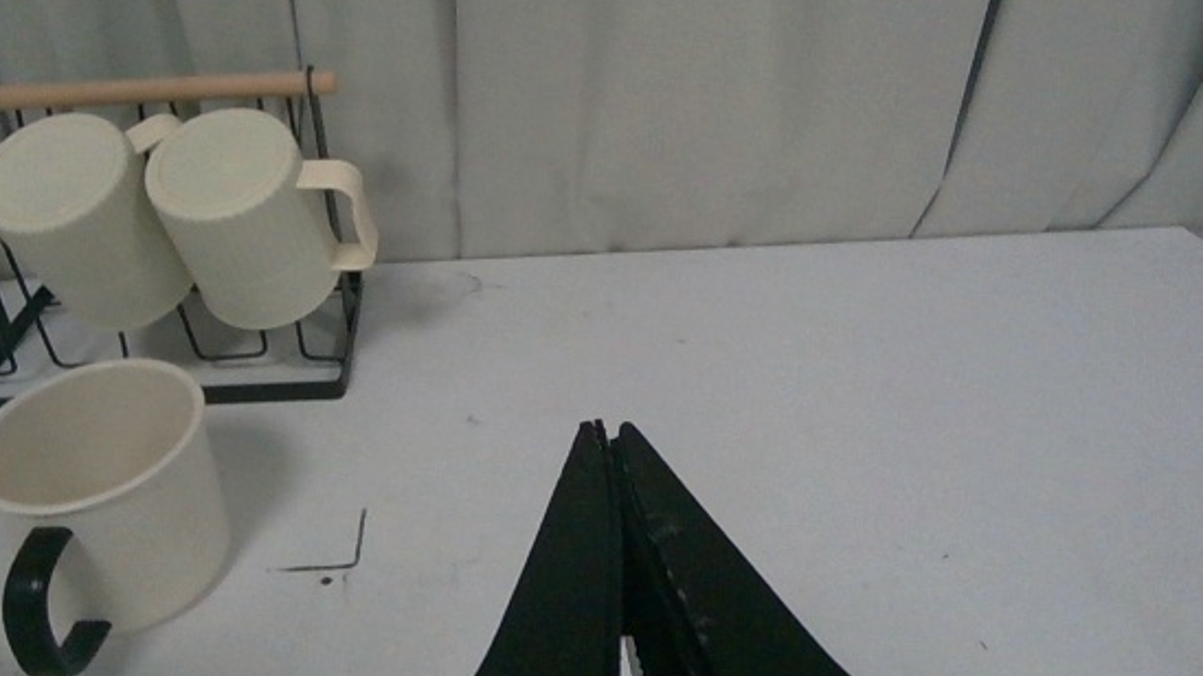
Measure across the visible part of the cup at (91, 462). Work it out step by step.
Actual size ~ 11.6 cm
Endpoints: (70, 372), (132, 630)
Size in pixels = sqrt((132 - 70)**2 + (630 - 372)**2) = 265 px
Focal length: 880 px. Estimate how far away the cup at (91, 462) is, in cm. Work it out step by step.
Depth = focal length * actual size / size in pixels = 880 * 11.6 / 265 = 38.5 cm
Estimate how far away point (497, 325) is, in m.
0.57
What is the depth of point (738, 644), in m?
0.07
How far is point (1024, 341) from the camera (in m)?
0.55
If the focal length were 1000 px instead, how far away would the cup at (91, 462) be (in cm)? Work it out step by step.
Depth = focal length * actual size / size in pixels = 1000 * 11.6 / 265 = 43.8 cm
